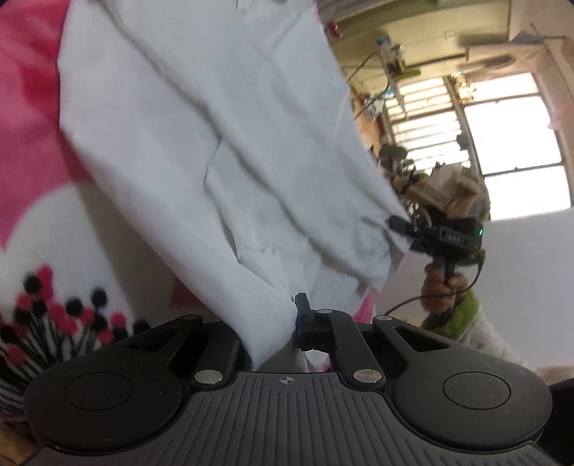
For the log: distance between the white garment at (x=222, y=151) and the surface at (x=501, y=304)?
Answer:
approx. 49.2 inches
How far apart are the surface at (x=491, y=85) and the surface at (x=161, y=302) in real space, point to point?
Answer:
approx. 120.9 inches
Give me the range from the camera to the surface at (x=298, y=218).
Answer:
approx. 9.3 inches
